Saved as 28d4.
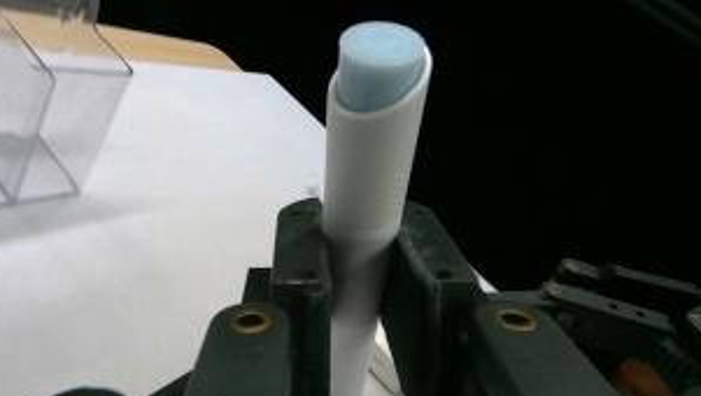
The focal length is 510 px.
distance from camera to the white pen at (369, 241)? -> Somewhere near 90 millimetres.
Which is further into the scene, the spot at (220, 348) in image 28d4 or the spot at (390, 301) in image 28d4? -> It would be the spot at (390, 301) in image 28d4.
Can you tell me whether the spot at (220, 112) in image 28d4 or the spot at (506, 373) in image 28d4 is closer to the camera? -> The spot at (506, 373) in image 28d4 is the nearer one.
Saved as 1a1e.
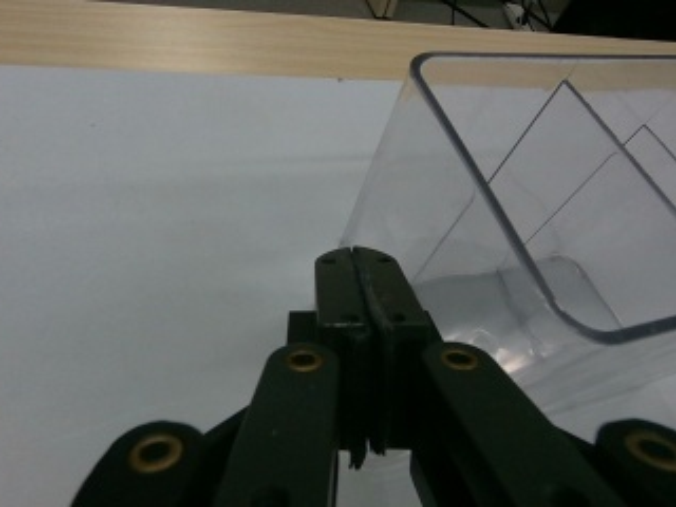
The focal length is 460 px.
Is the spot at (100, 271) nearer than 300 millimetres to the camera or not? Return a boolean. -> true
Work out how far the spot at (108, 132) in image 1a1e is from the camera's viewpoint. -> It's about 191 millimetres away.
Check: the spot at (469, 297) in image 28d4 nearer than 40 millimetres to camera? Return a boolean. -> false
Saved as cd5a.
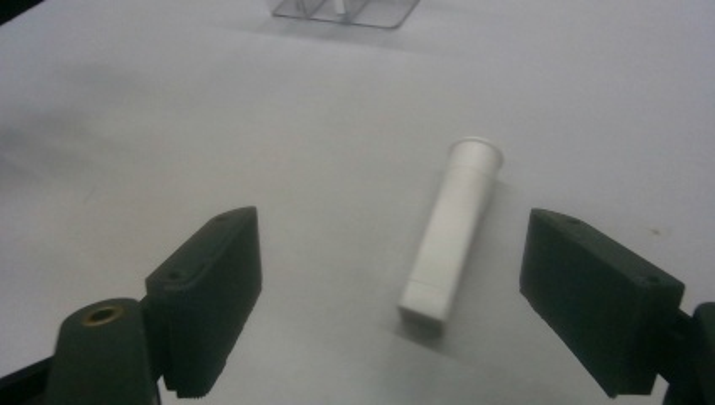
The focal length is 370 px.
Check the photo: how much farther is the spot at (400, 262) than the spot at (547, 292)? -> Close to 83 millimetres.
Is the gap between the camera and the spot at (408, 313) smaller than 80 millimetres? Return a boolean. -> false
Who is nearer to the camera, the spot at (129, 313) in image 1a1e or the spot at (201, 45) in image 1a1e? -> The spot at (129, 313) in image 1a1e, I think.
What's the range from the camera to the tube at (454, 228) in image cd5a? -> The tube at (454, 228) in image cd5a sits about 153 millimetres away.
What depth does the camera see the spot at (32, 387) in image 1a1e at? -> 129 millimetres from the camera.
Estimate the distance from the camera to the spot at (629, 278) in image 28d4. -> About 223 millimetres from the camera.
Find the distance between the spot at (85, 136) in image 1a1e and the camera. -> The camera is 186 millimetres from the spot at (85, 136) in image 1a1e.
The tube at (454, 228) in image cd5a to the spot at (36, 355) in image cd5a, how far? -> approx 205 millimetres
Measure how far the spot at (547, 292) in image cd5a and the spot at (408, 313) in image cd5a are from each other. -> roughly 62 millimetres
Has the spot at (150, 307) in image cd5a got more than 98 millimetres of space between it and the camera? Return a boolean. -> false
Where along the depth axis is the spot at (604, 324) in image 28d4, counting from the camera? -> It's about 208 millimetres away.
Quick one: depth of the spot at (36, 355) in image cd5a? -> Somewhere near 174 millimetres.
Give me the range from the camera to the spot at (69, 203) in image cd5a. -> Maybe 232 millimetres.
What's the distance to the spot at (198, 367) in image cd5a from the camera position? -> Depth: 68 millimetres.
